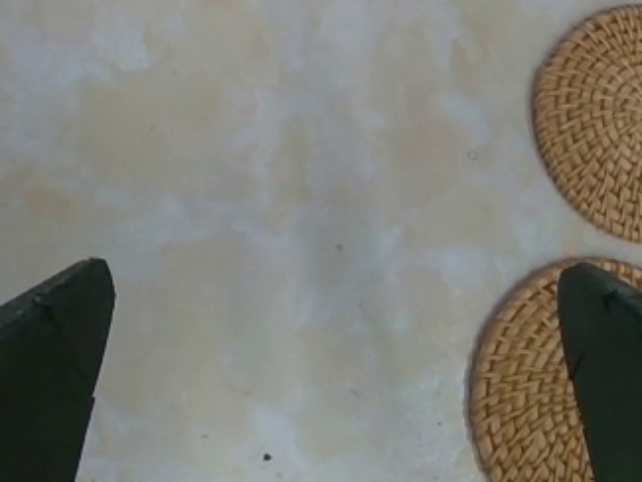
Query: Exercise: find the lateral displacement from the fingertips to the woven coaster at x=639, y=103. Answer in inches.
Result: right: 4.8
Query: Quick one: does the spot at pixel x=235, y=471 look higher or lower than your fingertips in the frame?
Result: lower
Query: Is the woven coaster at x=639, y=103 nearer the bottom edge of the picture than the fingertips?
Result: no
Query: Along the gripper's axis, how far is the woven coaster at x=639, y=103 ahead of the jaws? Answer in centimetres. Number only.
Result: 14.4
